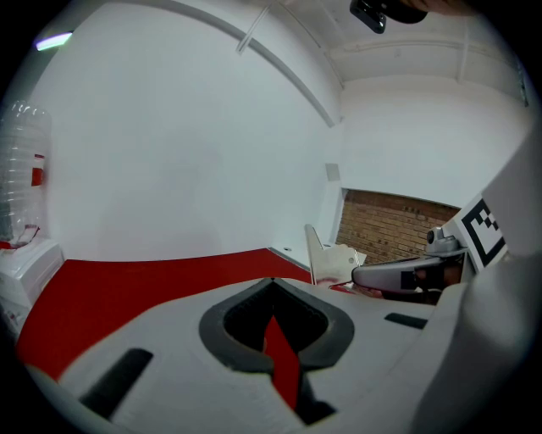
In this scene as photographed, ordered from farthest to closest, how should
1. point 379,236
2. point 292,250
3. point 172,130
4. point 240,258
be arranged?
point 379,236, point 292,250, point 240,258, point 172,130

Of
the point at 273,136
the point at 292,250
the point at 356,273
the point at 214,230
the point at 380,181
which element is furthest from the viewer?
the point at 380,181

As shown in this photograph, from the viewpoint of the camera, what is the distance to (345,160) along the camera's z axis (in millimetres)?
1366

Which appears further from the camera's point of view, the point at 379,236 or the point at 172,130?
the point at 379,236

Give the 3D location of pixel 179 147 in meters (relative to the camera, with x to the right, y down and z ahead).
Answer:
(-0.389, -0.298, 0.432)

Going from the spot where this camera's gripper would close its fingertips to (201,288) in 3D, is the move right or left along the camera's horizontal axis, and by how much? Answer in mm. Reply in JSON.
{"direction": "left", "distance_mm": 267}

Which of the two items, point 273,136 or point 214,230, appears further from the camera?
point 273,136

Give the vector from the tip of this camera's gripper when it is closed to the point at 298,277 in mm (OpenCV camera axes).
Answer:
(130, 261, 511)

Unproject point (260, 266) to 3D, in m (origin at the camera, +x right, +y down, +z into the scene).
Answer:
(-0.062, 0.268, 0.666)

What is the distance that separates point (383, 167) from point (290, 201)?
1.16 meters

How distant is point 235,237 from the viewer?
29.01 inches

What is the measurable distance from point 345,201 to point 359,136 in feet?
2.80

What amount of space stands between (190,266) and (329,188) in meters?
1.54

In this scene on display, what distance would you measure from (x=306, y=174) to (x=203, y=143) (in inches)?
34.83

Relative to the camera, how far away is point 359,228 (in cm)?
141.0

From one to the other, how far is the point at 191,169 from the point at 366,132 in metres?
1.85

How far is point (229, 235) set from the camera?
705 millimetres

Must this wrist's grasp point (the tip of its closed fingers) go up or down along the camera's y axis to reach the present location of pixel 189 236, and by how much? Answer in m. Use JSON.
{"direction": "down", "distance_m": 0.037}

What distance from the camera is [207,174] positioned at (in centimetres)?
55.2

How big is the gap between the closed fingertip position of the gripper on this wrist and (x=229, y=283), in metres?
0.46

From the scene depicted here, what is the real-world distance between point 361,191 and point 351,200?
167 mm

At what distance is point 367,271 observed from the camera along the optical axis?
0.396 ft

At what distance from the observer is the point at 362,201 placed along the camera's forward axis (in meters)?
1.39

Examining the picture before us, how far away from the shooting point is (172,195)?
46.1cm

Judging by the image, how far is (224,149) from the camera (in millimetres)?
576

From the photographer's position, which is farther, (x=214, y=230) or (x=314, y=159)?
(x=314, y=159)

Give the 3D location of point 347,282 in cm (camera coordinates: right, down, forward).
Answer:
(10.4, 9.0, 14.9)
